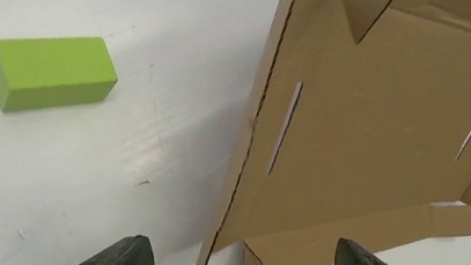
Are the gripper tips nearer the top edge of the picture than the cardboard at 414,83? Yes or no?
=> no
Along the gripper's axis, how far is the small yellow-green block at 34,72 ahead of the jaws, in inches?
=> 3.4
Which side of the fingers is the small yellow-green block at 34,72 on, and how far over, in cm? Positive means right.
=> -9.5
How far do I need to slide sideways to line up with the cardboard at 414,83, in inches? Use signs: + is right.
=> 3.7
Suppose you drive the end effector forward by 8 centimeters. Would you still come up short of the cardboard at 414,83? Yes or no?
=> yes
